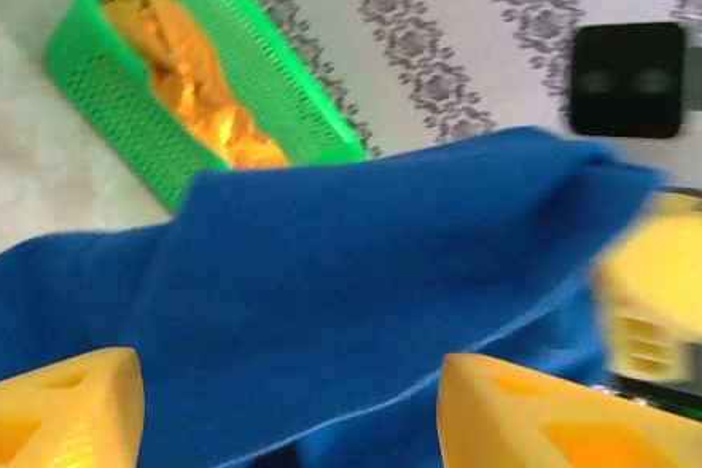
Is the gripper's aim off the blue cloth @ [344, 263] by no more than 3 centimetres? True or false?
True.
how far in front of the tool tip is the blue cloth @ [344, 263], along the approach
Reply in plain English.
Along where the gripper points, the separation between its tips and the blue cloth @ [344, 263] is 4.1 centimetres.
